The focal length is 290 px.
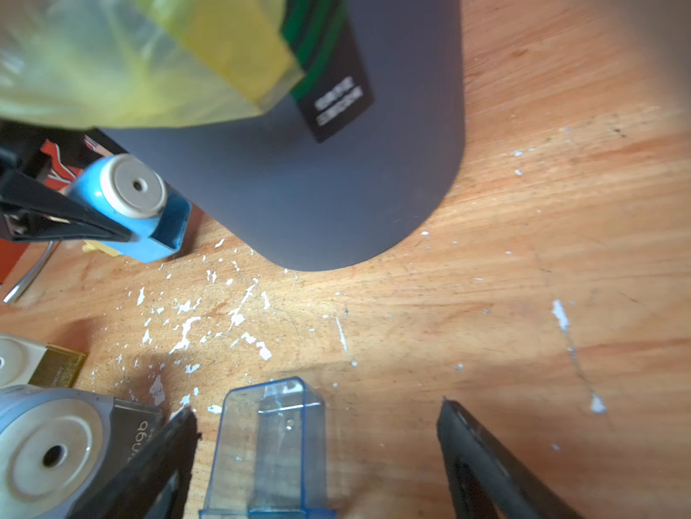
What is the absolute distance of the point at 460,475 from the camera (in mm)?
91

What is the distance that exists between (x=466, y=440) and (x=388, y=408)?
6.5cm

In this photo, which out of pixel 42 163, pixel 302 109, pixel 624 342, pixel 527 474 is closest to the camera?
pixel 527 474

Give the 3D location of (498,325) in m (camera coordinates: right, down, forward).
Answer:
(0.071, 0.029, 0.145)

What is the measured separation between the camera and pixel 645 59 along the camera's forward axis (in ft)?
0.60

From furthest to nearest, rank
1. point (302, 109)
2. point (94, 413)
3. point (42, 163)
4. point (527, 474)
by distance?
point (42, 163) → point (94, 413) → point (302, 109) → point (527, 474)

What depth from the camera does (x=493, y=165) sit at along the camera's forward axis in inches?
7.49

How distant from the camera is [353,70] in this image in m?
0.10

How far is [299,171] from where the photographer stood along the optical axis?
12.4 cm

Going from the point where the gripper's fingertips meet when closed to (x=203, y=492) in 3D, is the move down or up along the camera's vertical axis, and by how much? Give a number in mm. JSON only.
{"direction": "down", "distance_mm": 76}

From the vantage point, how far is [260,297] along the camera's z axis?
216 mm

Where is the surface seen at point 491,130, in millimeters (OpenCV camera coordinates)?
(97, -81, 204)

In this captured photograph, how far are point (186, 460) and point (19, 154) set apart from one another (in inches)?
8.72

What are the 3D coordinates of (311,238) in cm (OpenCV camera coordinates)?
(-2.1, -1.1, 16.6)

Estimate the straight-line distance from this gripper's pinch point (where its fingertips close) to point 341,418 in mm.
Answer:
63

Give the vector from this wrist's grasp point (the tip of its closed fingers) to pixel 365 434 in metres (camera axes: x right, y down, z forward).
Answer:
(0.018, 0.030, 0.049)

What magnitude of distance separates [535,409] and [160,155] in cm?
18.1

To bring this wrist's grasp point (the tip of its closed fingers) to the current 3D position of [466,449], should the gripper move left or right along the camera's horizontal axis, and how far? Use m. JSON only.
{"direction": "right", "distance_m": 0.042}

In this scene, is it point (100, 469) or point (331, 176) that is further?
point (100, 469)

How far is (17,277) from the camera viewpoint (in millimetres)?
494

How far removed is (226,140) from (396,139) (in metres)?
0.07

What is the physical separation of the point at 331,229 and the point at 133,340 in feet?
0.76

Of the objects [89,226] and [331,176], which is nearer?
[331,176]

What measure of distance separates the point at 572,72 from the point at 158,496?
0.29 metres

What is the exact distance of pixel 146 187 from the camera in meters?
0.22

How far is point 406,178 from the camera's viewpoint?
15.3 cm
